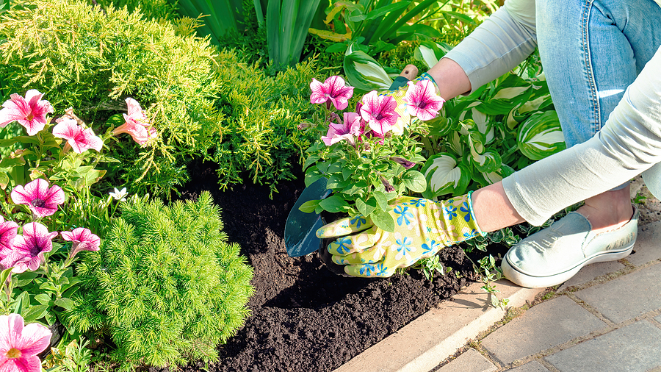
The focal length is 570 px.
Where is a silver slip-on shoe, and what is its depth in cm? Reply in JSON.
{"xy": [565, 250], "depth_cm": 83.8}
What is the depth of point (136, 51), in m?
0.785
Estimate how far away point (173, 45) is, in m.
0.799
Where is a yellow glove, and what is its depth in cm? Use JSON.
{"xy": [405, 239], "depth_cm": 73.9}
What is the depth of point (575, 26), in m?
0.770
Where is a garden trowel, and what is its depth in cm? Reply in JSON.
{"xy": [317, 191], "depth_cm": 81.0}
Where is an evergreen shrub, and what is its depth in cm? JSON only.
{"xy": [164, 284], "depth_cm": 63.3}
